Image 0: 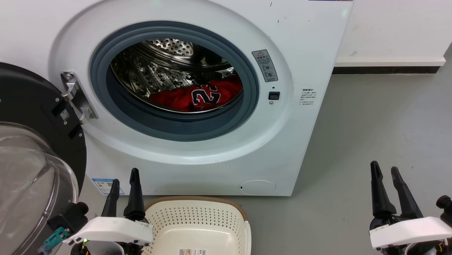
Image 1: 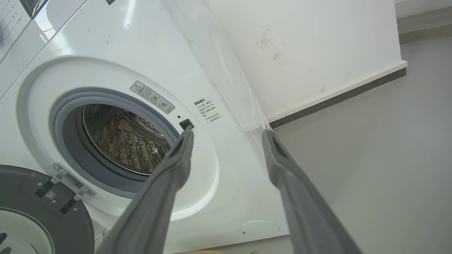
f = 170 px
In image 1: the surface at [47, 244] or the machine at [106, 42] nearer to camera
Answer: It looks like the machine at [106, 42] is nearer.
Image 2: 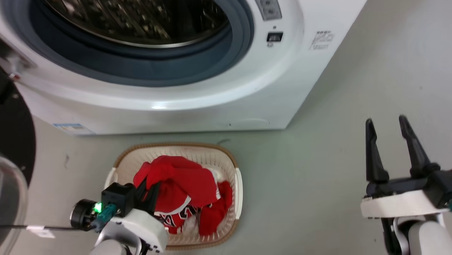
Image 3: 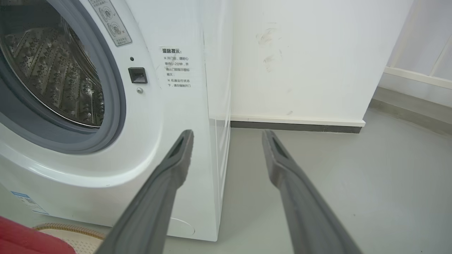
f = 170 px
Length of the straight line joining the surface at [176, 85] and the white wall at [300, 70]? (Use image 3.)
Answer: It comes to 70.9 cm.
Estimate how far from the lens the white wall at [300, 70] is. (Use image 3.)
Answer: Approximately 77.8 cm.
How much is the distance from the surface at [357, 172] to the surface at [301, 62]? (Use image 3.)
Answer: approx 51.6 cm
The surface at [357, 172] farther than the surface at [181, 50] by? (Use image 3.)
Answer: Approximately 50.1 cm.
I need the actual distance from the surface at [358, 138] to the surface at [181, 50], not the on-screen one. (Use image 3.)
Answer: Just about 101.7 cm.
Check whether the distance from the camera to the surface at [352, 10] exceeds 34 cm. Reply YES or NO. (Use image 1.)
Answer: YES
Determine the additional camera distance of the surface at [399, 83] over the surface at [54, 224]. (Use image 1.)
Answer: Estimated 35.8 cm.
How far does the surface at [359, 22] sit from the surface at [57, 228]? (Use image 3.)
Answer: About 114.3 cm.
